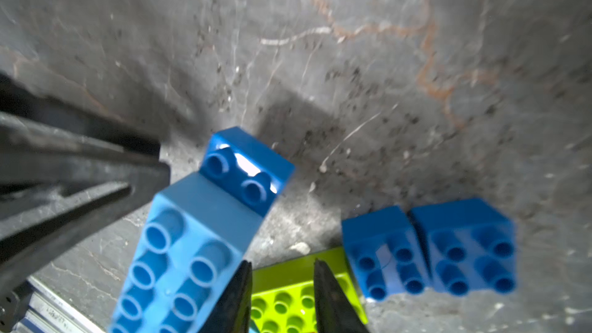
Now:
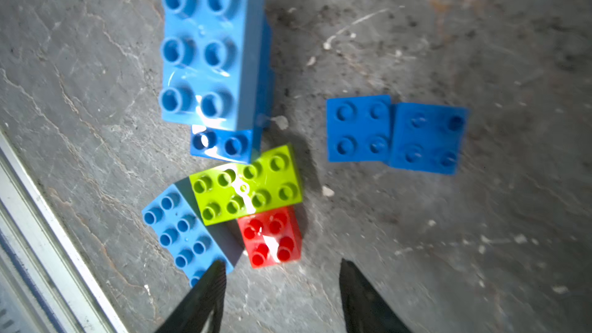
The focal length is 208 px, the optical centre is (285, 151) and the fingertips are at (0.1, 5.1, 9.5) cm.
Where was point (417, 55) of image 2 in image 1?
[429, 150]
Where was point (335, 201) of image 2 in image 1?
[383, 305]
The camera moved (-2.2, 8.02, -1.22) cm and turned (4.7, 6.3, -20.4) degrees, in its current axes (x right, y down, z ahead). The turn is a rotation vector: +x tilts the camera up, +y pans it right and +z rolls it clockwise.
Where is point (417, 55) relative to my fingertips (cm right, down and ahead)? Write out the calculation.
In image 1: (429, 150)
Lens distortion: small
With the camera's turn undone = (429, 150) rotated by (-4.7, -6.3, 20.4) degrees = (388, 210)
Shift in y = 210 − 55 = 155 px
Pixels from centre = 210 − 151 = 59 px
Depth = (focal length × move down − pixels from centre × move ahead) / shift = (208 × 8.02 − 59 × (-1.22)) / 155 = (1668.16 − (-71.98)) / 155 = 1740.14 / 155 = 11.2 cm
Right of the camera ≈ 7.1 cm
Down from the camera ≈ -4.9 cm
From the fingertips = (right, down, depth) − fingertips = (7.1, -4.9, 11.2) − (0.1, 5.1, 9.5) = (7.0, -10.0, 1.7) cm
Between the fingers? no
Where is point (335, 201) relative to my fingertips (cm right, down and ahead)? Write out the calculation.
In image 1: (383, 305)
Lens distortion: small
With the camera's turn undone = (383, 305) rotated by (-4.7, -6.3, 20.4) degrees = (299, 350)
Shift in y = 350 − 201 = 149 px
Pixels from centre = 350 − 151 = 199 px
Depth = (focal length × move down − pixels from centre × move ahead) / shift = (208 × 8.02 − 199 × (-1.22)) / 149 = (1668.16 − (-242.78)) / 149 = 1910.94 / 149 = 12.8 cm
Right of the camera ≈ 3.0 cm
Down from the camera ≈ 2.8 cm
From the fingertips = (right, down, depth) − fingertips = (3.0, 2.8, 12.8) − (0.1, 5.1, 9.5) = (2.9, -2.3, 3.3) cm
Between the fingers? no
